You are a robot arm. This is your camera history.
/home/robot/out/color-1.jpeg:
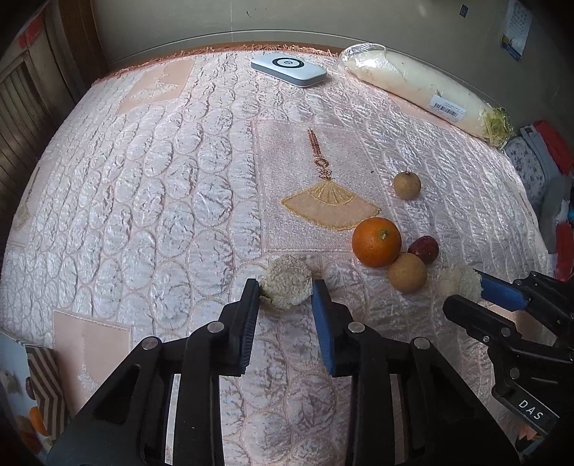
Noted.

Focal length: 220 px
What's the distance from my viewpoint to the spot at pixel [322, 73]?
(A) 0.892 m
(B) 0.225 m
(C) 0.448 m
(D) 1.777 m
B
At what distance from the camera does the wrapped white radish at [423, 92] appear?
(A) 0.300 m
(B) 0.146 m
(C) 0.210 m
C
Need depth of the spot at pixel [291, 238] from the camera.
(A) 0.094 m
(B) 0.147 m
B
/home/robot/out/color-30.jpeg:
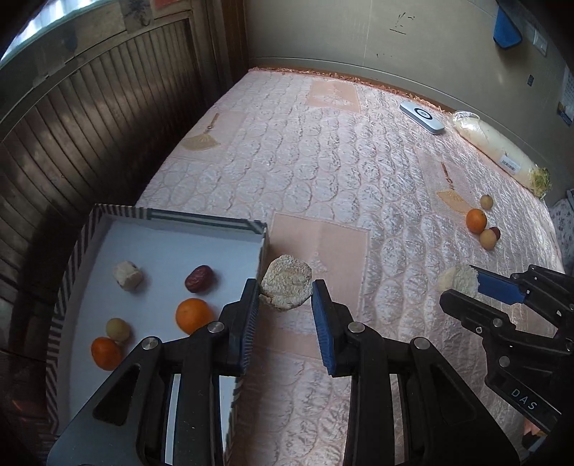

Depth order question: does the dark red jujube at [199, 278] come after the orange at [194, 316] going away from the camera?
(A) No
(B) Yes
B
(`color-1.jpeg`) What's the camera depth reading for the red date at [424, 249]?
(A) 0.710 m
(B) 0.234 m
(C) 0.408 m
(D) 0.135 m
D
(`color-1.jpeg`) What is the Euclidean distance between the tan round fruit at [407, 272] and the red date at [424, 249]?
0.028 m
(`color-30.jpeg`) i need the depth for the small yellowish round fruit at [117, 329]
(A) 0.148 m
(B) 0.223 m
A
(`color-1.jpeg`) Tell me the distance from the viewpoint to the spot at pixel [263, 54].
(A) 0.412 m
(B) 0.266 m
B
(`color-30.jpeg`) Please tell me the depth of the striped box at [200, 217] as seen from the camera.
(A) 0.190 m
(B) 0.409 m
A
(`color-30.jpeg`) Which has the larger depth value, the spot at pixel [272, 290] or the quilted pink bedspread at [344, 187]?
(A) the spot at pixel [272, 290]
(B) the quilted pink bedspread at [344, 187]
B
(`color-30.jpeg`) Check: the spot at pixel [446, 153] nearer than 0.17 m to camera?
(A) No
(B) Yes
A
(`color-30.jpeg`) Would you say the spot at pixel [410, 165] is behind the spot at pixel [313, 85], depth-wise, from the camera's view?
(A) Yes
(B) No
B
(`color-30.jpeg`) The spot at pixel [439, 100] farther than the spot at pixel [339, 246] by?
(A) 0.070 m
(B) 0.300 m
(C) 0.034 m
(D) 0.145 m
B
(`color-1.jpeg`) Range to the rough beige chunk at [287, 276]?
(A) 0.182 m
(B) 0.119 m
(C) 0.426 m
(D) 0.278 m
B
